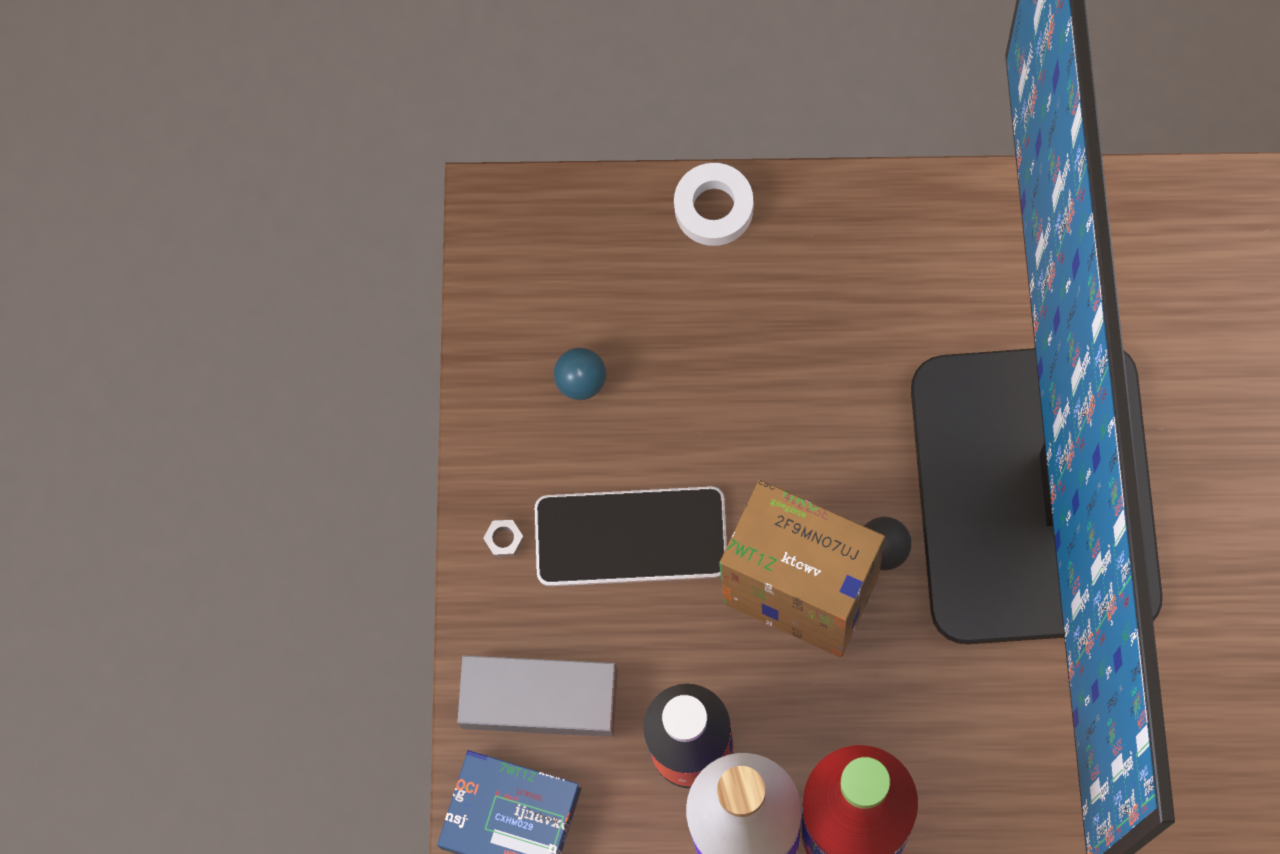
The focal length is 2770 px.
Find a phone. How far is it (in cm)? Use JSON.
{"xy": [630, 536], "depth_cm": 206.2}
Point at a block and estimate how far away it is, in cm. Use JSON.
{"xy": [537, 696], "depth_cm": 201.1}
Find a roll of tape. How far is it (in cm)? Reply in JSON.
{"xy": [707, 181], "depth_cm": 211.6}
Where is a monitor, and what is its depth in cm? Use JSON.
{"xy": [1085, 451], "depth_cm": 170.8}
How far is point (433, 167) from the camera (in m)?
3.041
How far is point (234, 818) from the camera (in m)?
2.877
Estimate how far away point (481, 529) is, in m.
2.078
